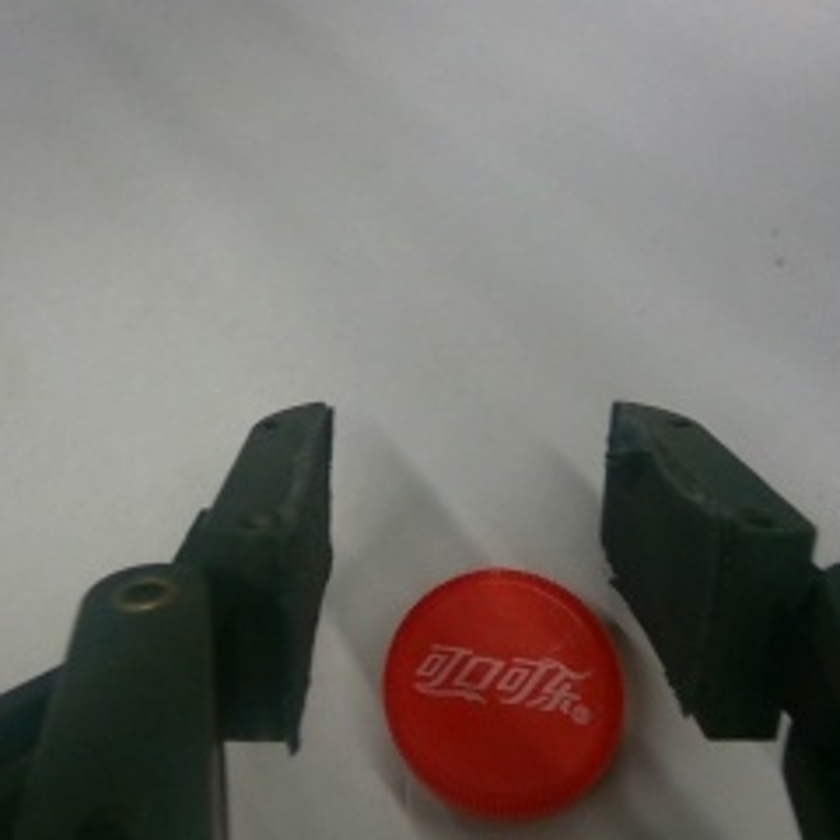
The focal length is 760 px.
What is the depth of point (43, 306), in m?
0.144
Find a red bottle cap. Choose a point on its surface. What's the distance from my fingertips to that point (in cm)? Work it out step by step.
Where the fingertips would meet: pixel (461, 463), depth ≈ 11.2 cm
Red bottle cap: pixel (505, 691), depth ≈ 7.9 cm
Forward = object depth − fingertip depth = 7.9 − 11.2 = -3.3 cm
Right of the fingertips ≈ 0.2 cm
Down from the fingertips ≈ 2.2 cm
Straight-line distance = √(forward² + right² + down²) = √((-3.3)² + 0.2² + 2.2²) = 4.0 cm
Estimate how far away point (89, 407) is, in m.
0.133
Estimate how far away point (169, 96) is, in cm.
16.5
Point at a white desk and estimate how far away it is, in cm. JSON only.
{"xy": [12, 225], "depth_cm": 15.4}
